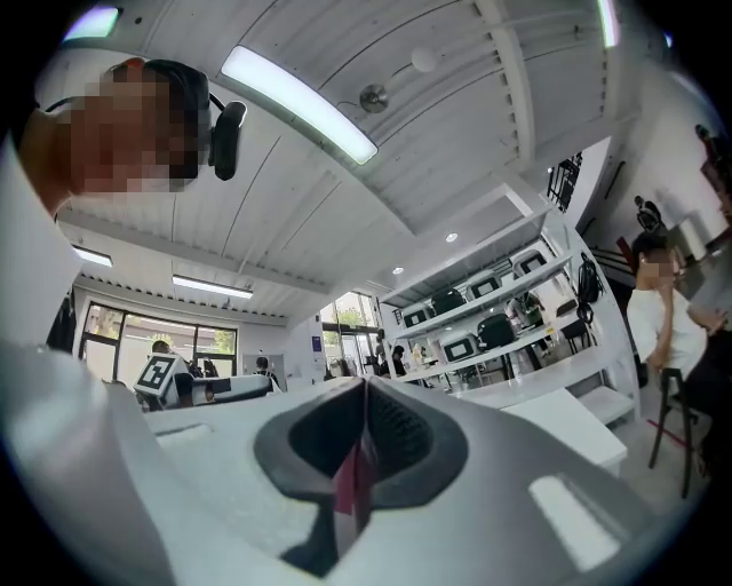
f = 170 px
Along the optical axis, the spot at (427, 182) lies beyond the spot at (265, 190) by 0.35 meters.
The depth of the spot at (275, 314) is 4.13 meters.
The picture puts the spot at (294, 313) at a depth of 4.21 meters.
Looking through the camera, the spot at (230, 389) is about 0.17 meters away.
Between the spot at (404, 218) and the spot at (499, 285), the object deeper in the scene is the spot at (404, 218).
